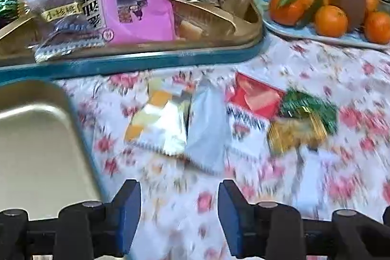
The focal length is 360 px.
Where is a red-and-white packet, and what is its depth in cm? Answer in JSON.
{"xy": [251, 108], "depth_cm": 30.9}
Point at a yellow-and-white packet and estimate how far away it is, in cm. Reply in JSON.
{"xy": [155, 123], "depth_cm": 29.2}
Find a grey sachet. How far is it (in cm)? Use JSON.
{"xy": [208, 133], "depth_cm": 27.8}
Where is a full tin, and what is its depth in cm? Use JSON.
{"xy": [129, 53], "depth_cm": 32.2}
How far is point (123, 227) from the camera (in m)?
0.10
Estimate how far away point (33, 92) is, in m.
0.29
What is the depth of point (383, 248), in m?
0.07
